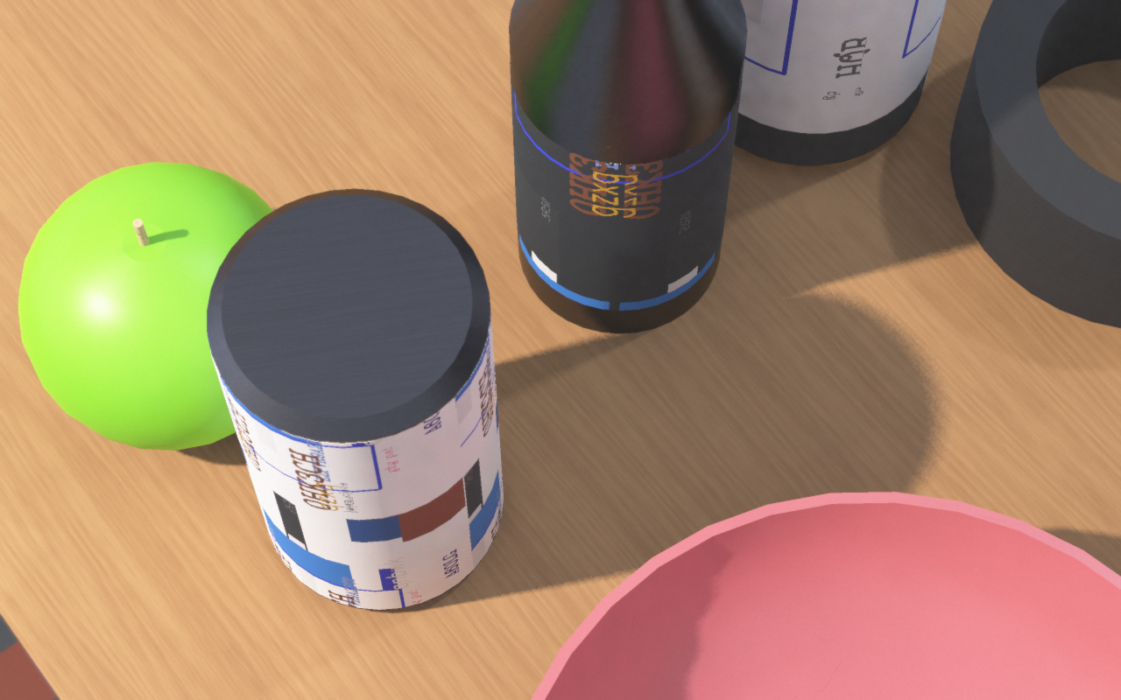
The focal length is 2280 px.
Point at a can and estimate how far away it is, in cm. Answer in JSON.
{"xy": [363, 394], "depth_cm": 51.6}
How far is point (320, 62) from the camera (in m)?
0.700
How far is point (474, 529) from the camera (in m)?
0.600
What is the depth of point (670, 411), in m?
0.648
